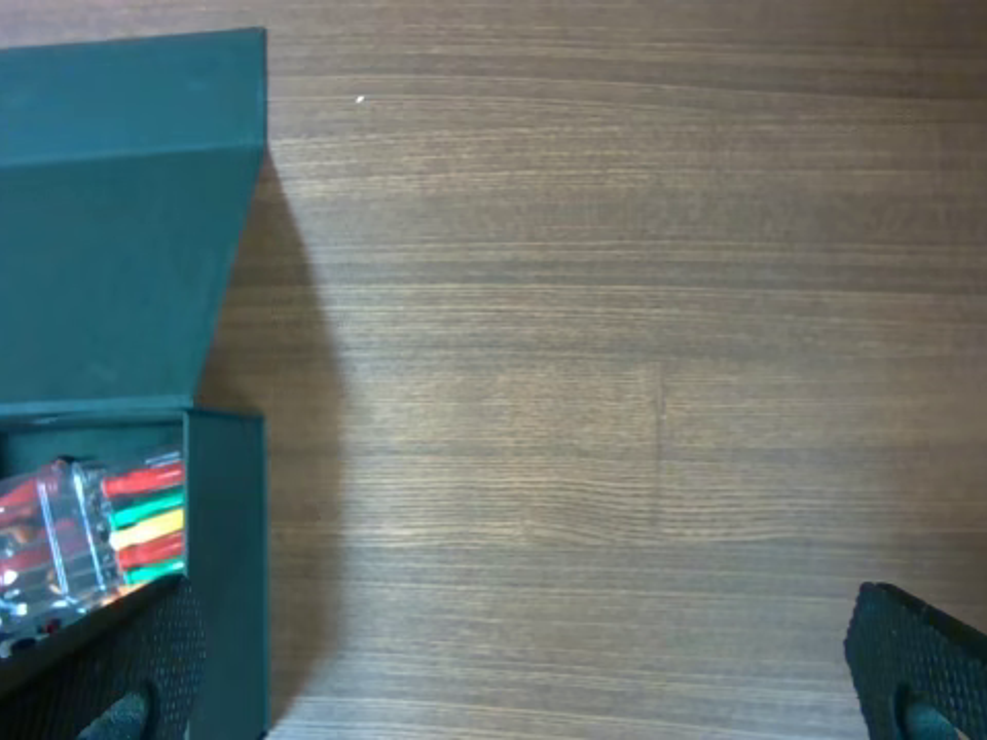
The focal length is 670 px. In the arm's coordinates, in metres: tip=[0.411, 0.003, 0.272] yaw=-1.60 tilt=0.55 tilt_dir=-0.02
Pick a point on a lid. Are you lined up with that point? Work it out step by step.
Lid: at (52, 284)
Spot straight below the gripper: (534, 492)
Offset right in the picture ≈ -0.259 m
Offset up in the picture ≈ 0.109 m
Picture right, in the arm's axes = (cos(yaw), sin(yaw)) = (cos(-1.60), sin(-1.60)) = (-0.029, -1.000)
Picture up, in the arm's axes = (-sin(yaw), cos(yaw)) = (1.000, -0.029)
Move = offset right × picture right + offset up × picture up = -0.259 × (-0.029, -1.000) + 0.109 × (1.000, -0.029) = (0.117, 0.256) m
New position = tip + move = (0.411, 0.003) + (0.117, 0.256) = (0.528, 0.259) m
Distance to move = √(0.117² + 0.256²) = 0.281 m
Lined up (within 0.02 m)? 0.281 ≥ 0.02, so no
